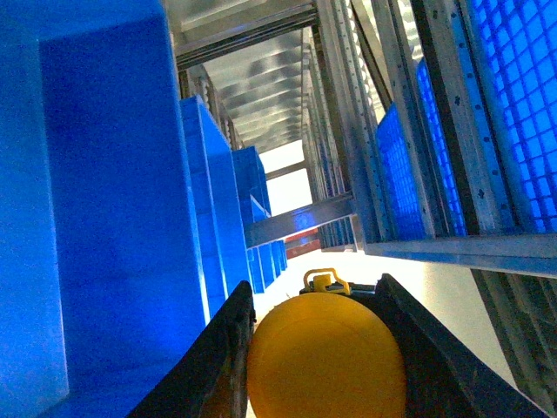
- lens-to-spot at pixel [368, 222] distance (inches): 34
- estimated 3D distance, the spot at pixel [346, 133] to the spot at pixel [261, 237] (inches): 15
- the spot at pixel [346, 133] range from camera (inches): 36
- how much farther the spot at pixel [482, 128] is than the spot at pixel [174, 395] (inches): 13
- camera-to-spot at pixel [261, 237] distance (inches): 40
- depth reading for the spot at pixel [368, 306] (inches): 4
